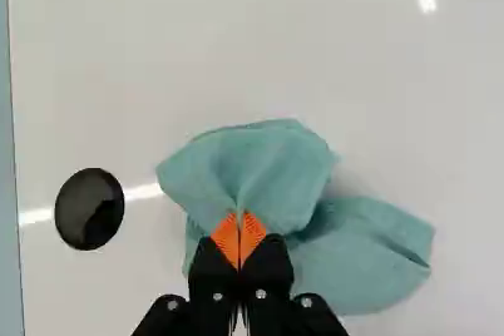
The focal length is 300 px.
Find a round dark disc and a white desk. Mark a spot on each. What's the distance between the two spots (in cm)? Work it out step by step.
Round dark disc: pixel (90, 207), depth ≈ 31.1 cm
White desk: pixel (227, 25), depth ≈ 31.7 cm
Offset in the image plane ≈ 23.9 cm
Depth offset = 31.7 - 31.1 = 0.6 cm
Total distance = √(offset in the image plane² + depth offset²) = √(23.9² + 0.6²) = 23.9 cm
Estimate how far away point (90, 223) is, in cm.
31.1
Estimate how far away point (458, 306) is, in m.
0.23
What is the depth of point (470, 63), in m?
0.26
